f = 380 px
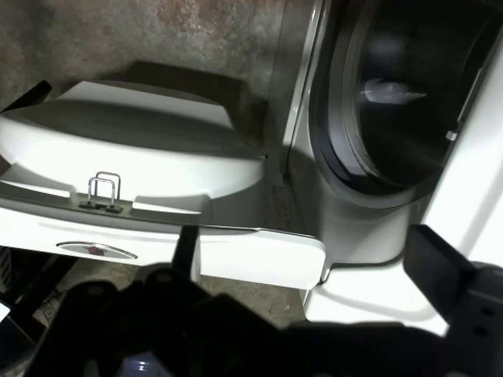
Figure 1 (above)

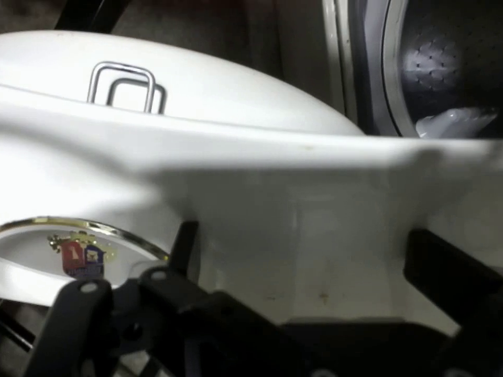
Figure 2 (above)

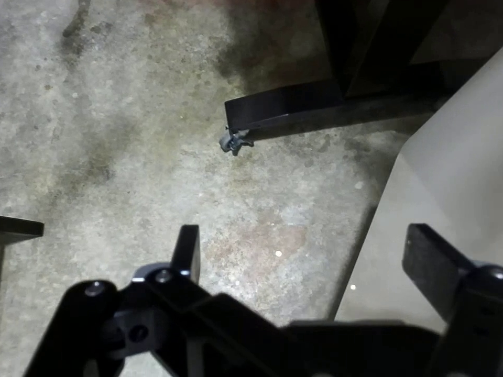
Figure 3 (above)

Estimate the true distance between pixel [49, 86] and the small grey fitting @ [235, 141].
57.7 cm
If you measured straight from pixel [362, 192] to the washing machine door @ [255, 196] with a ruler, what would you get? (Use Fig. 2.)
4.1 cm
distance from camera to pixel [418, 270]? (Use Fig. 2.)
15.2 cm
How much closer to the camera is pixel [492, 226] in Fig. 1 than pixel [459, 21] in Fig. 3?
66.1 cm
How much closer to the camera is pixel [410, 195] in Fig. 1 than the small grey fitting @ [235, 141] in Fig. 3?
42.8 cm
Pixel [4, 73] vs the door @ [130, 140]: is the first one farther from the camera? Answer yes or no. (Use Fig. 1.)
yes
